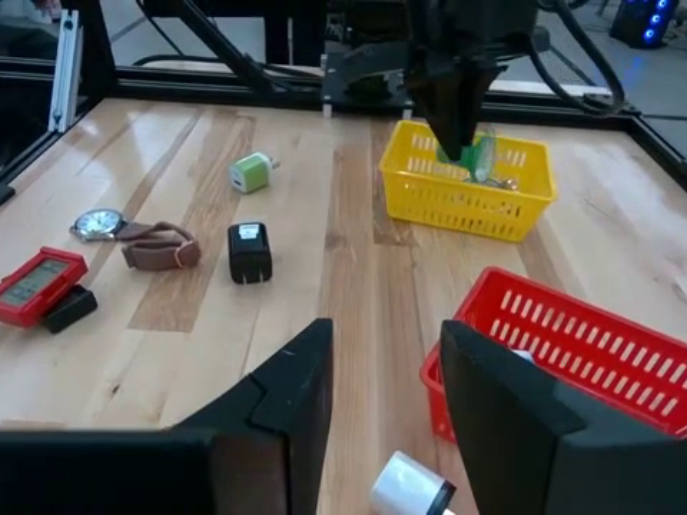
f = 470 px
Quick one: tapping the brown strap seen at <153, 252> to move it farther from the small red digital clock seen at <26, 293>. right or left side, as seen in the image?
left
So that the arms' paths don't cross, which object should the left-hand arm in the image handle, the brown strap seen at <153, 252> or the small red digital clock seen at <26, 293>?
the small red digital clock
